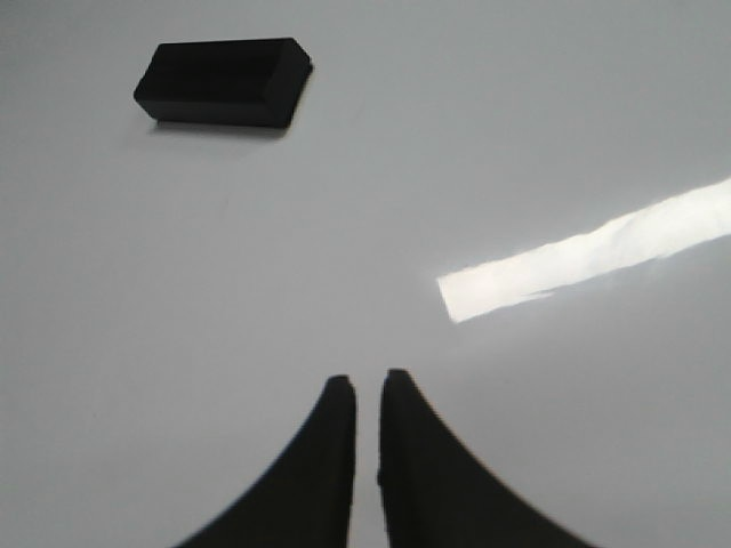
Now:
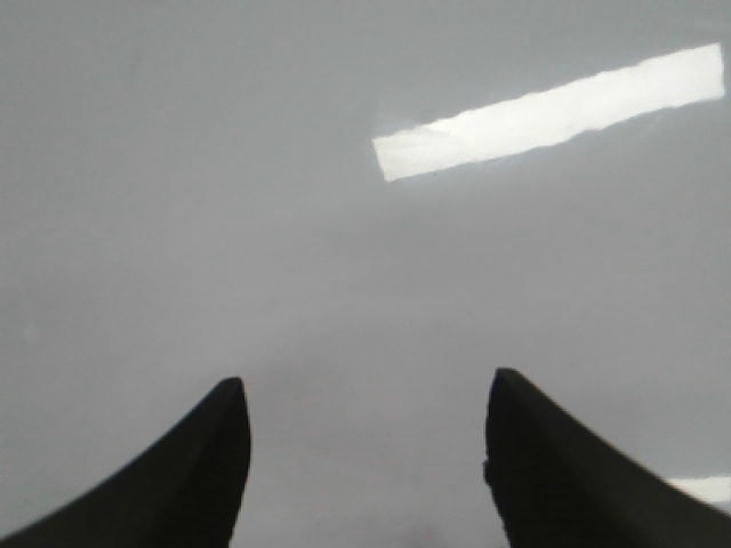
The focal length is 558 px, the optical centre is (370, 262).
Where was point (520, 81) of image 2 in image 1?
[534, 179]
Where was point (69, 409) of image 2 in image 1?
[165, 495]
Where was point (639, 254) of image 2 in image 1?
[661, 308]
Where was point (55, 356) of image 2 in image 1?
[156, 449]
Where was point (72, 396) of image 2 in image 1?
[169, 483]
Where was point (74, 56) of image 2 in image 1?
[181, 206]
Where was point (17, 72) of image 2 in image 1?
[138, 223]
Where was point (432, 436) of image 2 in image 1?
hidden
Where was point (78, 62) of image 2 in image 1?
[184, 210]
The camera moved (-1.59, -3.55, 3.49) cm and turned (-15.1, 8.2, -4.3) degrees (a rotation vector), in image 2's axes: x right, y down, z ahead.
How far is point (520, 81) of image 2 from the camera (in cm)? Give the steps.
Same point in image 1: (534, 179)
Lens distortion: small
Corrected for the turn = (534, 179) rotated by (15.1, -8.2, 4.3) degrees = (470, 35)
Parallax in x = 470 − 520 = -50 px
Pixels from centre = 470 − 370 = 100 px
Depth = (focal length × move right − pixels from centre × move ahead) / parallax = (558 × (-1.59) − 100 × 3.49) / (-50) = (-887.22 − 349) / (-50) = -1236.22 / (-50) = 24.7 cm
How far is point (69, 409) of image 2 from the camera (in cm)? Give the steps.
Same point in image 1: (165, 495)
Lens distortion: small
Corrected for the turn = (165, 495) rotated by (15.1, -8.2, 4.3) degrees = (75, 327)
Parallax in y = 327 − 409 = -82 px
Pixels from centre = 327 − 262 = 65 px
Depth = (focal length × move down − pixels from centre × move ahead) / parallax = (558 × (-3.55) − 65 × 3.49) / (-82) = (-1980.9 − 226.85) / (-82) = -2207.75 / (-82) = 26.9 cm
